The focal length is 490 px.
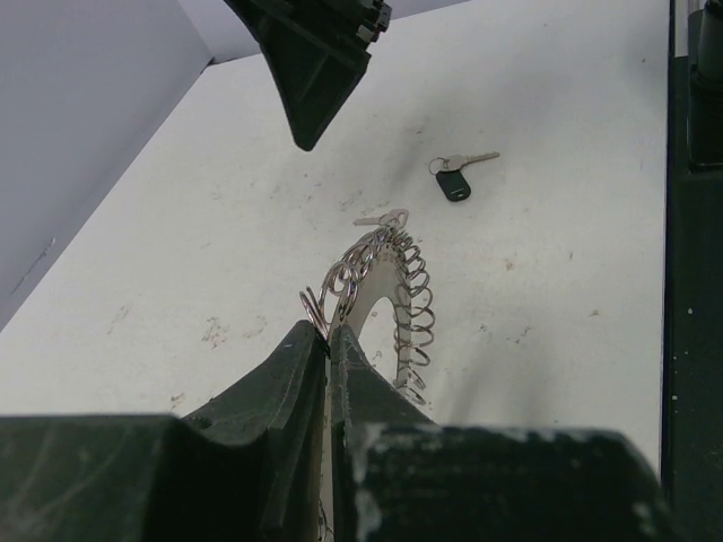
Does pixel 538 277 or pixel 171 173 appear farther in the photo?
pixel 171 173

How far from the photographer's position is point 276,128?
63.3 cm

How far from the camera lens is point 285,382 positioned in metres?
0.094

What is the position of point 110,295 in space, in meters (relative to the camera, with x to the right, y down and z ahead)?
(-0.290, 0.028, 0.550)

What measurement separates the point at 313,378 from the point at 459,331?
0.250m

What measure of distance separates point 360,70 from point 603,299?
0.694 ft

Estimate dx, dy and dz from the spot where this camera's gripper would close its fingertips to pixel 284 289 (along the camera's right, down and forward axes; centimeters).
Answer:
(-6.0, -0.2, 29.4)

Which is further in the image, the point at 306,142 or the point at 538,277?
the point at 538,277

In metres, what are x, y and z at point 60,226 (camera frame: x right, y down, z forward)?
(-0.449, -0.067, 0.708)

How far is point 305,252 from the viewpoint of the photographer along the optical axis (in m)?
0.464

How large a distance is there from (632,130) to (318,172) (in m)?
0.299

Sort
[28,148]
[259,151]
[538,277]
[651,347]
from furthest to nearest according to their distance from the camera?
1. [28,148]
2. [259,151]
3. [538,277]
4. [651,347]

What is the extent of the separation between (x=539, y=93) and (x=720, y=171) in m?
0.181

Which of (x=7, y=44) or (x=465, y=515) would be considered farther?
(x=7, y=44)

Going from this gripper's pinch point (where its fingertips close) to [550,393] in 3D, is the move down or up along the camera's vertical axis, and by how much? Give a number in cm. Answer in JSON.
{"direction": "down", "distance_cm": 5.6}

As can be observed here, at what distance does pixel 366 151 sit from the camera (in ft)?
1.723

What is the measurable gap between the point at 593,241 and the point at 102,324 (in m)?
0.486

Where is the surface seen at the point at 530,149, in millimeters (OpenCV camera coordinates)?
(147, -106, 432)

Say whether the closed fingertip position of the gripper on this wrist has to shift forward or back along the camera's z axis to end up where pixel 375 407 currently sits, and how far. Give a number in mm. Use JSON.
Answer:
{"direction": "back", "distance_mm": 66}

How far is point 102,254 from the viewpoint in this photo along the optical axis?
2.020 feet

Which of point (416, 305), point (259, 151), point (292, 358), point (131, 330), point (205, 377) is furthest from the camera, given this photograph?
point (259, 151)

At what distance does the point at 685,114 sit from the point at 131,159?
744 mm

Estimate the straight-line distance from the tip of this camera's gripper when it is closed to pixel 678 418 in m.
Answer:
0.224

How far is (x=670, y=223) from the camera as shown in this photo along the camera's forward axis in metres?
0.338

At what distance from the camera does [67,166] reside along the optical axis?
708mm

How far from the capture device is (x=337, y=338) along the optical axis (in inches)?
5.02

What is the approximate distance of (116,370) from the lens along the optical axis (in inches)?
18.29
